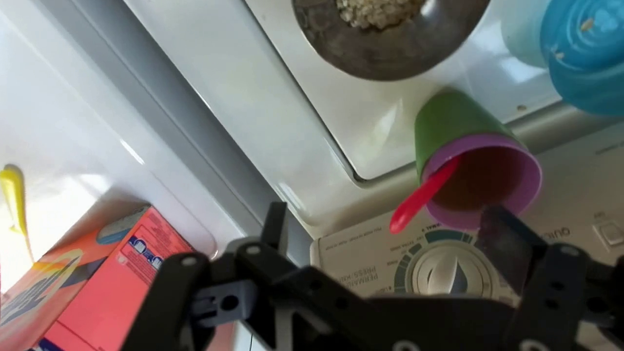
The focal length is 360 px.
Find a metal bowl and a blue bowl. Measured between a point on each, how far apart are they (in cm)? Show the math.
Metal bowl: pixel (391, 54), depth ≈ 25.4 cm
Blue bowl: pixel (581, 33), depth ≈ 27.0 cm
Offset in the image plane ≈ 14.9 cm
Depth offset = 27.0 − 25.4 = 1.6 cm
Straight-line distance = √(offset in the image plane² + depth offset²) = √(14.9² + 1.6²) = 15.0 cm
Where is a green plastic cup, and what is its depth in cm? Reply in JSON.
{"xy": [497, 176], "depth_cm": 27.9}
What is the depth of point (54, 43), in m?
0.322
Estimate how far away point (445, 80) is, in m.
0.302
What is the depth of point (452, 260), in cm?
28.2
